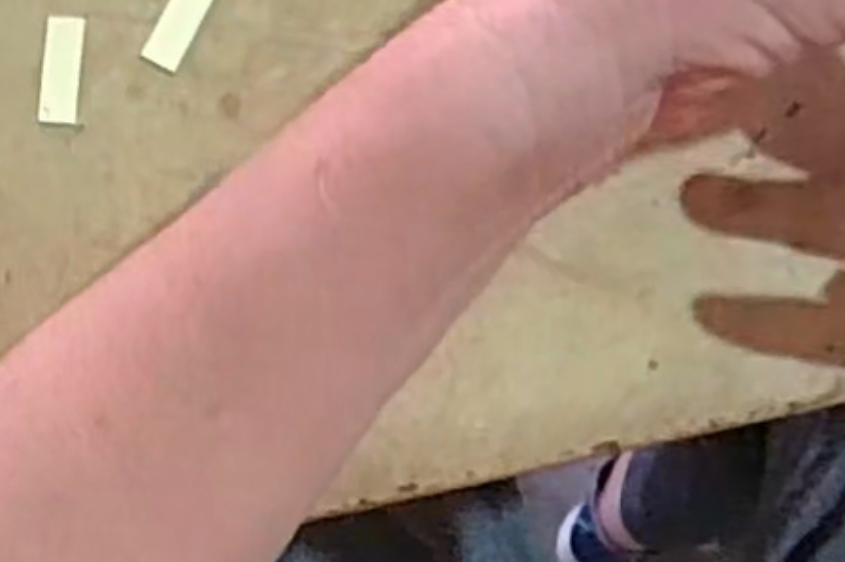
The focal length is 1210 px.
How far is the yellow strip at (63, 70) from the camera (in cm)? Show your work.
Opposite edges: (66, 15), (56, 126)
Real size ≈ 2.9 cm
Size in pixels = √((66 - 56)² + (126 - 15)²) = 111 px
Distance = focal length × real size / size in pixels = 1210 × 2.9 / 111 = 31.6 cm
